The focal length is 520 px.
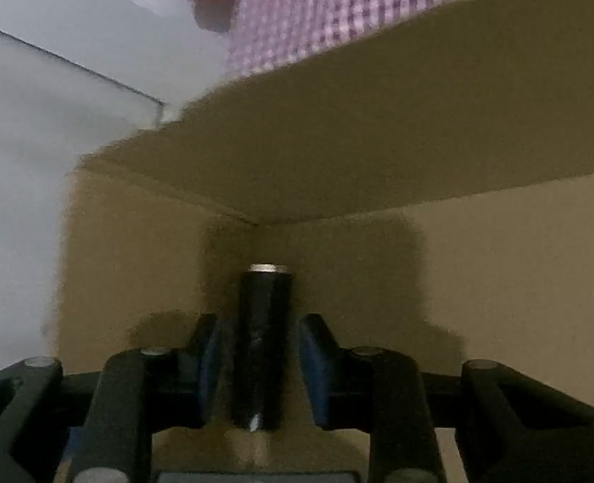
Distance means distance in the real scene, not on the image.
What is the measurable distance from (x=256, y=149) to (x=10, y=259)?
96.6 centimetres

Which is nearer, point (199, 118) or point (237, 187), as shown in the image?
point (199, 118)

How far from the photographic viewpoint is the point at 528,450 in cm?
6.5

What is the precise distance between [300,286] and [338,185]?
60 millimetres

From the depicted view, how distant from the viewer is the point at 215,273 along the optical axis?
248mm

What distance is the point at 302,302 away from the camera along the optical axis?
9.95 inches

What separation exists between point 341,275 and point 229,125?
0.317 ft

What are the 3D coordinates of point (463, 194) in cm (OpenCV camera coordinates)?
(7.1, -1.9, 21.6)

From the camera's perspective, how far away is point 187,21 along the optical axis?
34.76 inches

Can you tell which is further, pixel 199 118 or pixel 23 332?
pixel 23 332

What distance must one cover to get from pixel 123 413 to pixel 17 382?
2.4 cm

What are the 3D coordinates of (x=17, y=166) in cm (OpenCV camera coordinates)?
(-56.6, -14.7, 96.1)

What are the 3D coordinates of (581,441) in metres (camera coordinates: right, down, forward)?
(0.041, 0.029, 0.065)

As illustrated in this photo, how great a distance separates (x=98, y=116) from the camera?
42.36 inches

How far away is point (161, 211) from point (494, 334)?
153mm

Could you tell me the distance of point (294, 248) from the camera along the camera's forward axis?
260 millimetres

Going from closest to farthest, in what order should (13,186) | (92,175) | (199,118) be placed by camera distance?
(199,118) < (92,175) < (13,186)

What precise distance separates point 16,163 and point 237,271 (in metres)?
0.899

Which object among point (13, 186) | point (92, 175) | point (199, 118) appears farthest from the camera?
point (13, 186)

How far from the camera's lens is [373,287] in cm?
23.6

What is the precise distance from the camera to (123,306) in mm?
212

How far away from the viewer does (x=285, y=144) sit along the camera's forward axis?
190 millimetres

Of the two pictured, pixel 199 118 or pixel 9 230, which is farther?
pixel 9 230
